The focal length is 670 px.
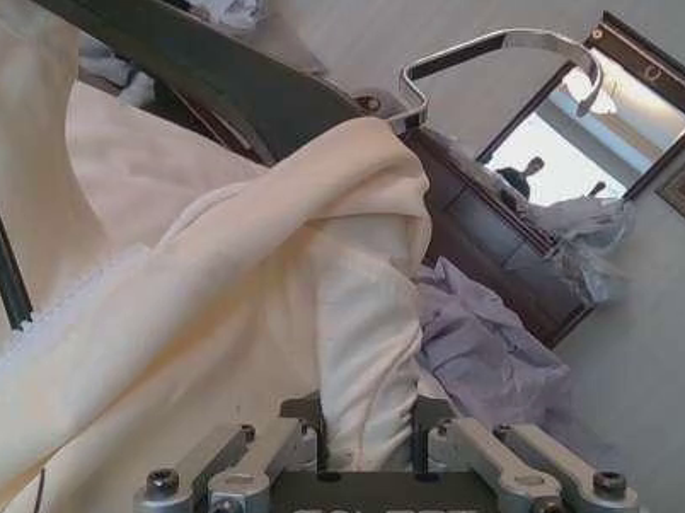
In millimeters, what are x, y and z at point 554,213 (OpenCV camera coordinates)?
(925, -186, 2930)

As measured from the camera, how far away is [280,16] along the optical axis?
393.4cm

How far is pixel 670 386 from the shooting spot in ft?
9.999

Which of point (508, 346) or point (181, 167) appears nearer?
point (181, 167)

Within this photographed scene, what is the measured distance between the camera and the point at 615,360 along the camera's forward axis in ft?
10.311

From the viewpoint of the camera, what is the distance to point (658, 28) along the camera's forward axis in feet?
10.430

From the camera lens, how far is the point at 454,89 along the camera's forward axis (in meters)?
3.530

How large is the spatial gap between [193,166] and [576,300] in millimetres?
2261

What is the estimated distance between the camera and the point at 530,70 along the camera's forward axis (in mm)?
3387

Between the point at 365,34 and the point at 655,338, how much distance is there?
2183 mm

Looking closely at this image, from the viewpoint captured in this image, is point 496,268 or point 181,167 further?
point 496,268

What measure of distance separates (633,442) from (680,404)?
27.2cm

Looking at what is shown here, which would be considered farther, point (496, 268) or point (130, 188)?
point (496, 268)

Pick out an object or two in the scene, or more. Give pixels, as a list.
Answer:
- fabric (338, 239)

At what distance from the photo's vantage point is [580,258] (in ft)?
9.121

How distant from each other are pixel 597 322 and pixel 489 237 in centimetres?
73.7

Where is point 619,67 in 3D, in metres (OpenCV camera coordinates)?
(1.316, -0.900, 3.189)

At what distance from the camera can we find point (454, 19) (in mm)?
3559
